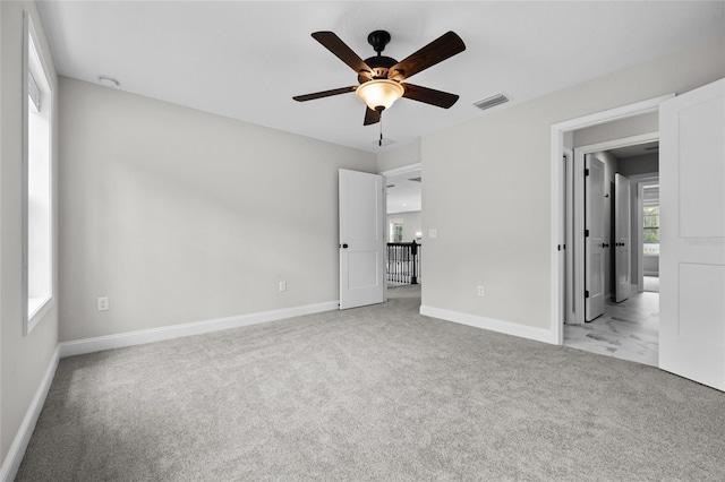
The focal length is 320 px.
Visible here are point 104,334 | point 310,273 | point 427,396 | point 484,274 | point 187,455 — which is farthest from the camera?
point 310,273

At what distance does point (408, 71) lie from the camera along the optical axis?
2051 millimetres

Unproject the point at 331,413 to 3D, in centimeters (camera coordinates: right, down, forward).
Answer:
(-18, 100, 185)

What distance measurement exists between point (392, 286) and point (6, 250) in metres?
6.03

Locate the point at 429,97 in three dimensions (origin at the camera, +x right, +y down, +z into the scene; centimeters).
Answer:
(48, -103, 231)

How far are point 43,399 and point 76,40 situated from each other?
244cm

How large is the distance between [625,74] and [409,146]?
2.57m

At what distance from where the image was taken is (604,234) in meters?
4.77

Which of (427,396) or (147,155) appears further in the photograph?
(147,155)

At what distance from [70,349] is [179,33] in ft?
8.98

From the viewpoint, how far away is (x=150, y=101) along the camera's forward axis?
3178 mm

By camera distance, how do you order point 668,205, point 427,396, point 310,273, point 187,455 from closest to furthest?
1. point 187,455
2. point 427,396
3. point 668,205
4. point 310,273

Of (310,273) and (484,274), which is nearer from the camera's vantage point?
(484,274)

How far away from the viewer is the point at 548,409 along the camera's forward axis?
6.20 feet

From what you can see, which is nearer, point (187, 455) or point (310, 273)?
point (187, 455)

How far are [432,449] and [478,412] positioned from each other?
469 millimetres

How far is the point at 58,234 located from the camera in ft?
8.95

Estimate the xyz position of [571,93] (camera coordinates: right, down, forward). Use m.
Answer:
(1.95, -1.38, 2.99)

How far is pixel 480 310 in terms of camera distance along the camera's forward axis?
3707mm

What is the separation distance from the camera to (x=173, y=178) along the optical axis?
130 inches

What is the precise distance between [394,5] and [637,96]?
217cm

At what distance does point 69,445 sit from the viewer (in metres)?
1.57

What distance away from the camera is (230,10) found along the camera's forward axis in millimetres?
2002
